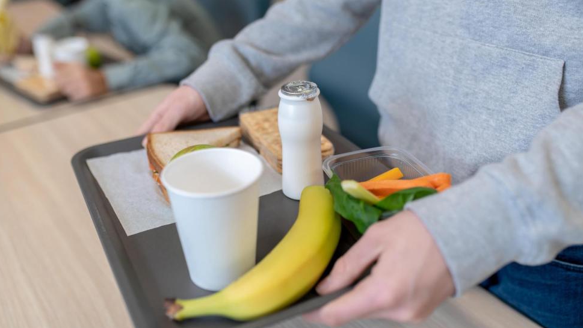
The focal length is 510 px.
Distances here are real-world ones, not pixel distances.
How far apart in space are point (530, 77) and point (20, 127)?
119 centimetres

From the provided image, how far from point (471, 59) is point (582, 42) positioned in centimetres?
16

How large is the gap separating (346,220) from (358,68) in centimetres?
101

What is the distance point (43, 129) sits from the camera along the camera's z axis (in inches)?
51.2

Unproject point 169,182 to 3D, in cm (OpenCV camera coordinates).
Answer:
(-13, 2, 55)

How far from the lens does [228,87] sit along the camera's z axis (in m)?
1.00

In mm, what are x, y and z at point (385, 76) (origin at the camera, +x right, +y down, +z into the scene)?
(187, -174, 1009)

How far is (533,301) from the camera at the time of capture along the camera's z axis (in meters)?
0.81

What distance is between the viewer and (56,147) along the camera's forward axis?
1.21 metres

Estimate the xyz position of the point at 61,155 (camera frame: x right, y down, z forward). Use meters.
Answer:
(-0.53, -0.02, 1.17)

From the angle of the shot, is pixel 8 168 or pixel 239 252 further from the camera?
pixel 8 168

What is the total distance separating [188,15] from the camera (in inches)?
85.2

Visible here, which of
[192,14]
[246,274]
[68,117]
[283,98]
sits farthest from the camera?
[192,14]

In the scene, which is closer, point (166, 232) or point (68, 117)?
point (166, 232)

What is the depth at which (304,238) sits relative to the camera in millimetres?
591

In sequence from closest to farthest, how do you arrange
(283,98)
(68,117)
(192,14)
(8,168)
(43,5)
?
(283,98)
(8,168)
(68,117)
(192,14)
(43,5)

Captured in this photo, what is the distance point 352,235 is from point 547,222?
24cm

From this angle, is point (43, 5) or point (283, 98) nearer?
point (283, 98)

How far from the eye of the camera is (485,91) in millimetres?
806

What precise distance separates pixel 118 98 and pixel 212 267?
1.04 meters

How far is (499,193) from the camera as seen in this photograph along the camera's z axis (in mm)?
527

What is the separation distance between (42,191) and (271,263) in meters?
0.69

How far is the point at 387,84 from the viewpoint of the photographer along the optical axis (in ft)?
3.29
